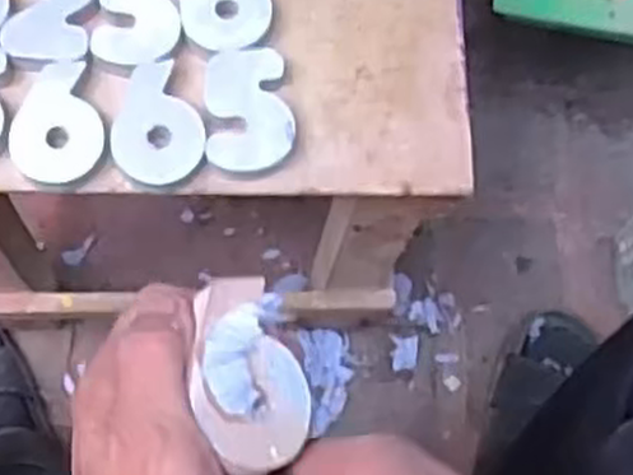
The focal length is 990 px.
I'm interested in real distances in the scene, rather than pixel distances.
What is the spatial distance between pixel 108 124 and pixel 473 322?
46.6 cm

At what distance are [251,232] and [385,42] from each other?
0.367 metres

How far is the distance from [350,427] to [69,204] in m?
0.311

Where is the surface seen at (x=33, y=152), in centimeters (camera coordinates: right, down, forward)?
(-13.7, -4.1, 46.8)

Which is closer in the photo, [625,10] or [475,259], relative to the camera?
[625,10]

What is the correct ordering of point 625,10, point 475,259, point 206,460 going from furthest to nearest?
point 475,259 > point 625,10 > point 206,460

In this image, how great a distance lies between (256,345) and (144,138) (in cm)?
18.6

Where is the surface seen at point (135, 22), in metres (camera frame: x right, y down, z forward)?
(-0.092, -0.108, 0.495)

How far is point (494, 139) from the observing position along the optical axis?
918 mm

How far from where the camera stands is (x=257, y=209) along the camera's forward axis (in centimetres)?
86.5

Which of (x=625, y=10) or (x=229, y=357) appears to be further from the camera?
(x=625, y=10)

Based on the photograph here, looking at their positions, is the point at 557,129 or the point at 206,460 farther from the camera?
the point at 557,129

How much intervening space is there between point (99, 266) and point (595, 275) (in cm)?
42.7

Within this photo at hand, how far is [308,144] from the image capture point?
49.7 cm

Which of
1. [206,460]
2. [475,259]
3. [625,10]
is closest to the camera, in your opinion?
[206,460]

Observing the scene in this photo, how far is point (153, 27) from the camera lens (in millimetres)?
494

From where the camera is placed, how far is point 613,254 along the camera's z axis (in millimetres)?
880

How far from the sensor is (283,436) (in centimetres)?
31.7

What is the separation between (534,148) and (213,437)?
0.673 meters

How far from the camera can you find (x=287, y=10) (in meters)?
0.520

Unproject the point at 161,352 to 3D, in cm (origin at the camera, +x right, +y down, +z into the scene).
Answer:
(-4.8, 3.6, 30.2)

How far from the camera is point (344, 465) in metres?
0.310

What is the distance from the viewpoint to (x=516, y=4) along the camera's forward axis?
2.327ft
